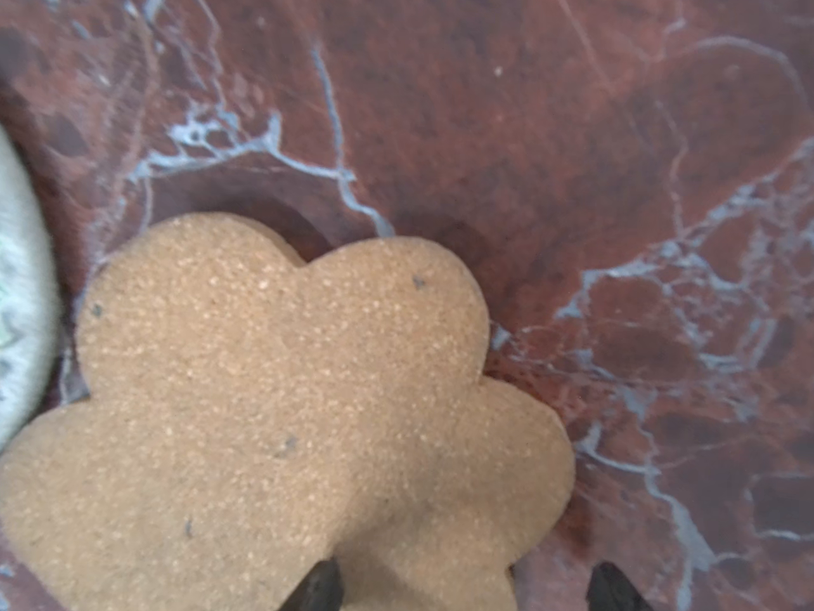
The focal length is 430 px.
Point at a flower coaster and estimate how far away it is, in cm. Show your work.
Location: (262, 427)
Endpoints: (13, 441), (563, 510)
Span in pixels = √((563 − 13)² + (510 − 441)²) = 554 px
True span ≈ 12.0 cm
Distance from the camera = focal length × true span / span in pixels = 430 × 12.0 / 554 = 9.3 cm
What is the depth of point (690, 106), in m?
0.082
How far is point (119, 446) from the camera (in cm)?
9.2
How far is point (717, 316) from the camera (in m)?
0.089
